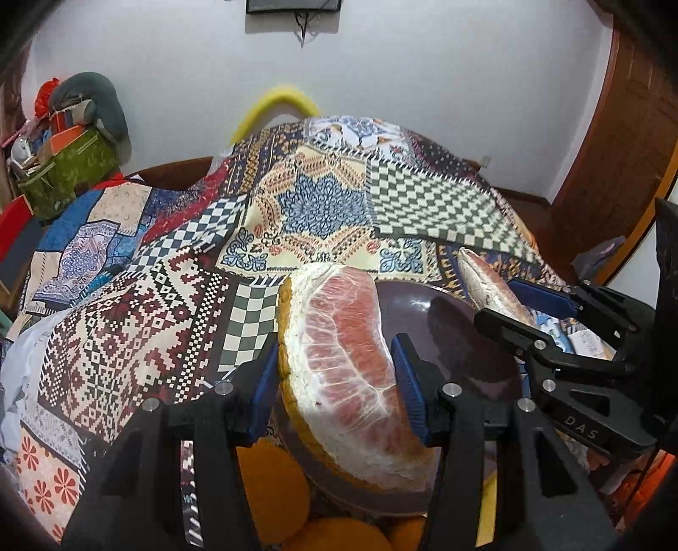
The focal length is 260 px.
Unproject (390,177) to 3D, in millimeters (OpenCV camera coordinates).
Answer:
(80, -152, 391)

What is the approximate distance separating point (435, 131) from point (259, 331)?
1457 millimetres

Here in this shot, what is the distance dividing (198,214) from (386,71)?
115.3 centimetres

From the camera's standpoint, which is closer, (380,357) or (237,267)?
(380,357)

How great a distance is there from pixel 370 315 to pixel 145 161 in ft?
5.196

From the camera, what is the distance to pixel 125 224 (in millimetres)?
520

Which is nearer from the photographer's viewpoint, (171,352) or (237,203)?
(171,352)

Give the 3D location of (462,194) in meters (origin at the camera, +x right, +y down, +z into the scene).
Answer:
(0.204, -0.131, 0.387)

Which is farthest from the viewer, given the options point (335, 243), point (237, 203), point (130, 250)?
point (130, 250)

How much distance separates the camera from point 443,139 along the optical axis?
1.274 m

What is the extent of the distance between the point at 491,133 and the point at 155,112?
1894 mm

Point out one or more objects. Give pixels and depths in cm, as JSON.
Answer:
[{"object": "patchwork cloth", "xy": [322, 204], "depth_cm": 34.4}, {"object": "larger wedge", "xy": [348, 365], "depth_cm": 9.8}]

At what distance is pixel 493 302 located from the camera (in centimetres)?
13.5

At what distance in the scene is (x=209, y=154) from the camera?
44.99 inches

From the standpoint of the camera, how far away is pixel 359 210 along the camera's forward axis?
0.329 m

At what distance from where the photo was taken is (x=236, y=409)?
6.9 centimetres

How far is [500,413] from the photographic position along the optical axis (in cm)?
6.2

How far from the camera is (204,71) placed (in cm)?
80.0
